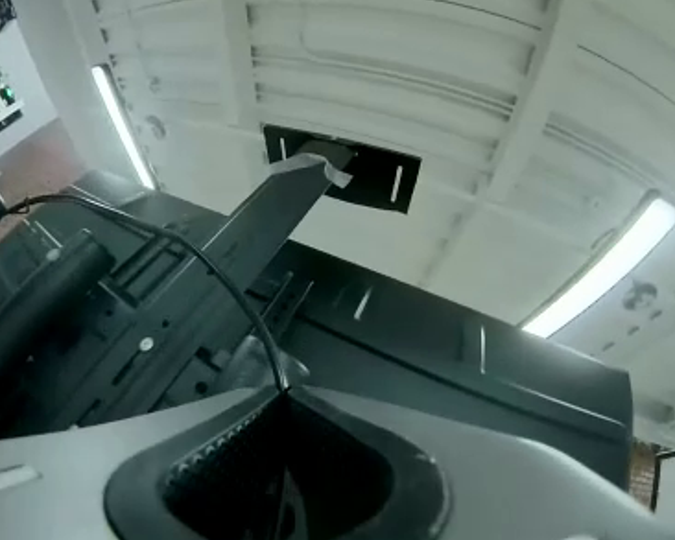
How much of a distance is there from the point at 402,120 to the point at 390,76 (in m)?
0.24

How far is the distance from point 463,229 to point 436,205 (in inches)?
8.80

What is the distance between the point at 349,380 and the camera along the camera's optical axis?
27.3 cm

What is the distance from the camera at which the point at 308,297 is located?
1.104 ft

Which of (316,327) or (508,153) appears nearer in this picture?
(316,327)

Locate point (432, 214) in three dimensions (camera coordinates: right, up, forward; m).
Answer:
(0.603, 0.341, 1.725)

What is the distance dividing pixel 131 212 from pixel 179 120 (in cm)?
174.8

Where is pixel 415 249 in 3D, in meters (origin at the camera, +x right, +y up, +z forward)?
(0.564, 0.142, 1.993)

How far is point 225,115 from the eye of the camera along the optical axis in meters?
1.46

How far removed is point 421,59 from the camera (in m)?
1.07

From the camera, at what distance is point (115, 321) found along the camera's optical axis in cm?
19.0

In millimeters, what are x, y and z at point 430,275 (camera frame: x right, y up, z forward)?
(688, -44, 2051)

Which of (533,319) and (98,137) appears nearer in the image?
(533,319)

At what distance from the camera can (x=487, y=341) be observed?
329 mm

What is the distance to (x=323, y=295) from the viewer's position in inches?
13.45

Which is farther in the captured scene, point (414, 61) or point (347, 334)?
point (414, 61)

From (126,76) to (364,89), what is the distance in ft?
6.92

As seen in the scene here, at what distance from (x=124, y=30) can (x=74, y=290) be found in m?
2.53

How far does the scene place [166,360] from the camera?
17.7 centimetres

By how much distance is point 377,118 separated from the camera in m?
1.39

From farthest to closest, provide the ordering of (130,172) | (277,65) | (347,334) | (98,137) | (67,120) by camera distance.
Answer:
(130,172) → (98,137) → (67,120) → (277,65) → (347,334)

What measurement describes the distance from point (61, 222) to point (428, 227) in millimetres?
1841

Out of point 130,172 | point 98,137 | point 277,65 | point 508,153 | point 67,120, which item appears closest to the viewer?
point 508,153
